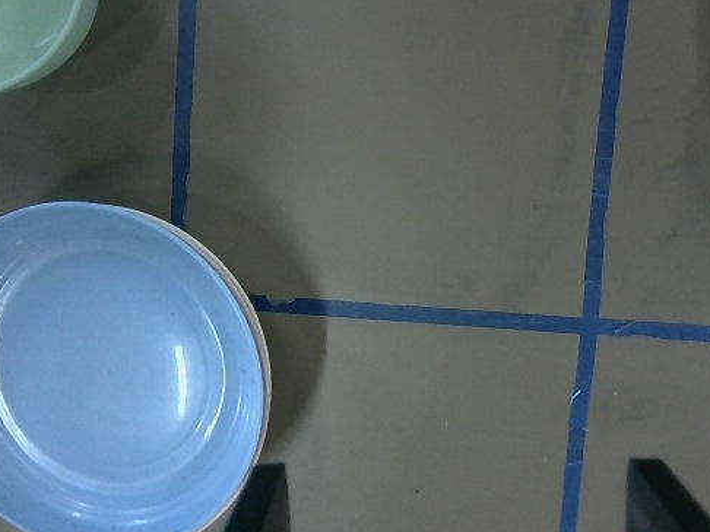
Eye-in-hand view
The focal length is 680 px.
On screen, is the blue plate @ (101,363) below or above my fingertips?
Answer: above
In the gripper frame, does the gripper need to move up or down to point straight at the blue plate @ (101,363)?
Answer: down
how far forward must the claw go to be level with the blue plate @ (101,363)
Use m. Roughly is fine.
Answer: 0.24
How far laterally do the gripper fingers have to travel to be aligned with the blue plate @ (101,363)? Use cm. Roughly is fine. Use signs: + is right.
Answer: -19
